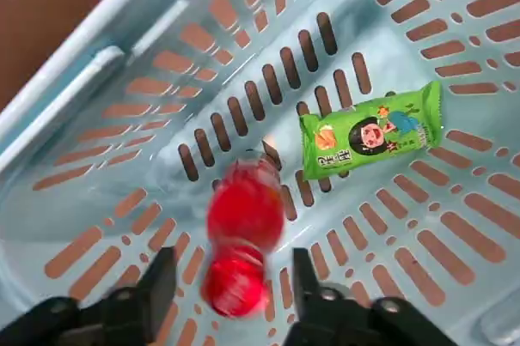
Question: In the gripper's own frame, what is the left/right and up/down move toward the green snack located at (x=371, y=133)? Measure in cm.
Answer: Move 10.6 centimeters right and 4.9 centimeters up.

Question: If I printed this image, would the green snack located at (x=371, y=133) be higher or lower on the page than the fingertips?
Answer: In the image, the green snack located at (x=371, y=133) appears higher than the fingertips.

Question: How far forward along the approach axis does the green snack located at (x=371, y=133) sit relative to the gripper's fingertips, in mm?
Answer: About 127 millimeters.

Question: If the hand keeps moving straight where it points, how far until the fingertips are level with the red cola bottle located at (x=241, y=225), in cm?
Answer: 4.1 centimeters in the pointing direction.

